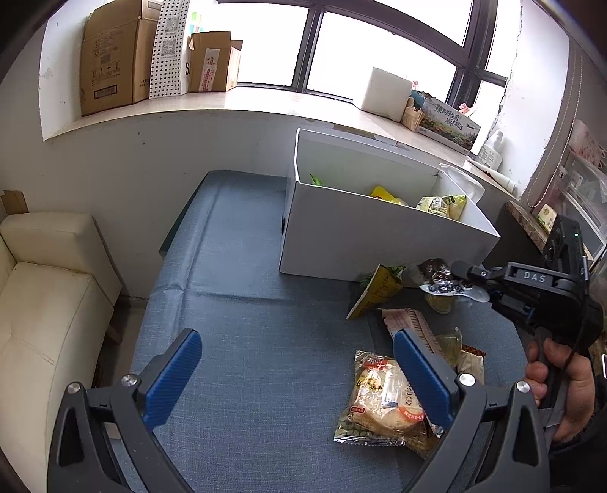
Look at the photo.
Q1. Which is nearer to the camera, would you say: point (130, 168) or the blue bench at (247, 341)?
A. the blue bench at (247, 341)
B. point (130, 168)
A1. A.

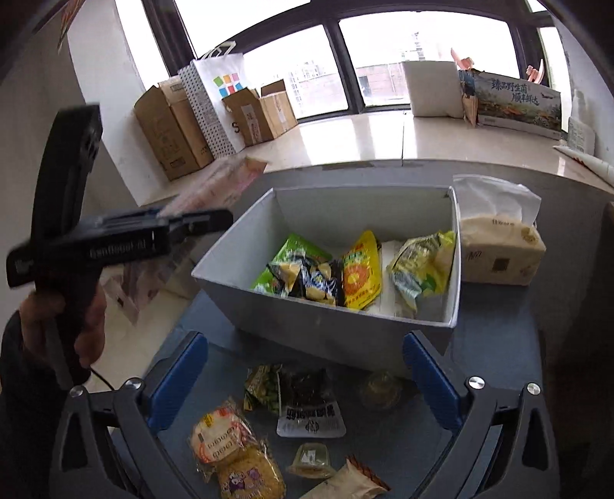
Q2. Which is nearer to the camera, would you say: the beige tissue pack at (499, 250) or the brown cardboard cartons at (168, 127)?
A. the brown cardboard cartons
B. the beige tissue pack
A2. B.

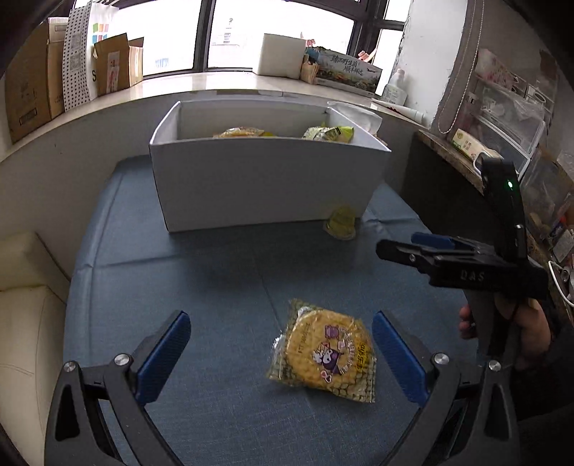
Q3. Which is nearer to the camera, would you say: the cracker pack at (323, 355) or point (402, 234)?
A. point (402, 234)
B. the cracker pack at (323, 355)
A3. B.

